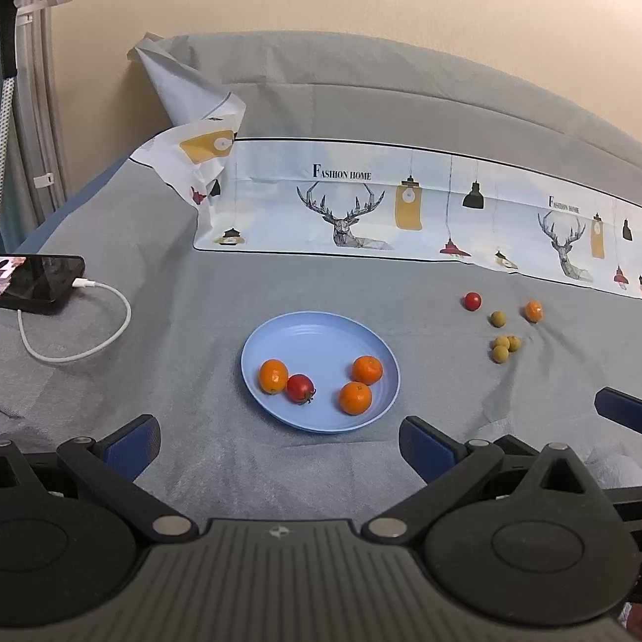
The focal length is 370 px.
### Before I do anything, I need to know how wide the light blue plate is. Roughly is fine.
19 centimetres.

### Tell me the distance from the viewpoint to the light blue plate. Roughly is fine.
49 centimetres.

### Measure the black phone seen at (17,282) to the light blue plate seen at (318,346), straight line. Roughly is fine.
37 centimetres.

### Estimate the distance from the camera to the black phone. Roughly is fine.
28 centimetres.

